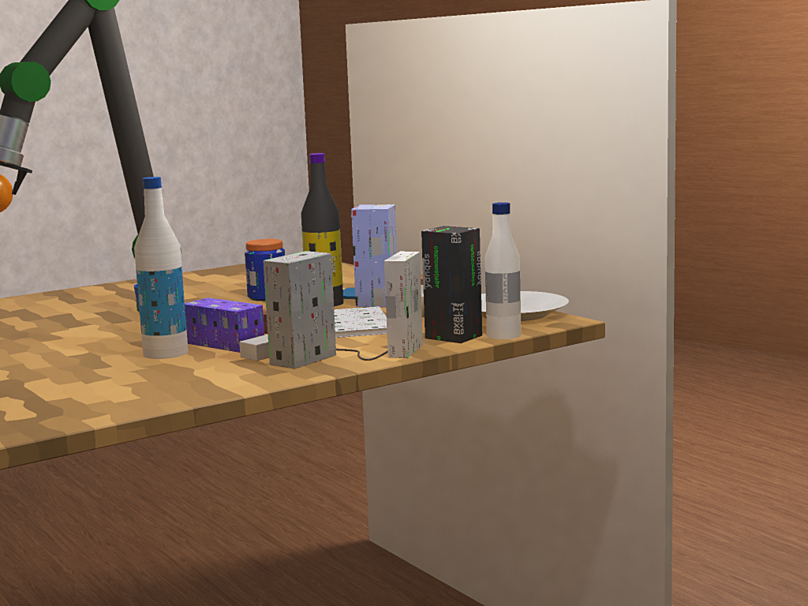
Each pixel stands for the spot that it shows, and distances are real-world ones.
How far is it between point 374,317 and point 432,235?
0.827 ft

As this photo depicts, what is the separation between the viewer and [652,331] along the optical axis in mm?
2281

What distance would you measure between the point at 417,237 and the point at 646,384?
78.3cm

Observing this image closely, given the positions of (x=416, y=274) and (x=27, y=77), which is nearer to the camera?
(x=416, y=274)

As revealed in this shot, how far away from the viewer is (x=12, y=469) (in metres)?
3.99

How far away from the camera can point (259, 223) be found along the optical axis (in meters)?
6.62

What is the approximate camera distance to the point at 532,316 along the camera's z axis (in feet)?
7.16

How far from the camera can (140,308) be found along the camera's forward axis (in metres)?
2.02

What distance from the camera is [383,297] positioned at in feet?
7.76

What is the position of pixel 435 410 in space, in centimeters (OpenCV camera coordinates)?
(7.6, 26.3, 293.3)

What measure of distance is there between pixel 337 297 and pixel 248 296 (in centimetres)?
20.8

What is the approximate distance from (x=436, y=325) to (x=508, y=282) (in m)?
0.14

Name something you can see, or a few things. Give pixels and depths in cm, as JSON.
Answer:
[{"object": "box", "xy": [403, 304], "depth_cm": 194.6}]

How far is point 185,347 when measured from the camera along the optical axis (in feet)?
6.72

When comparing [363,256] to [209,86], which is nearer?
[363,256]

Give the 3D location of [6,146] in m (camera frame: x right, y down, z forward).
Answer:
(-0.721, -0.284, 2.182)

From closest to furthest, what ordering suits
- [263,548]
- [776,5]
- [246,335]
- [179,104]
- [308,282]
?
[308,282]
[246,335]
[263,548]
[776,5]
[179,104]

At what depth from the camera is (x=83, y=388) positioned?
1856mm
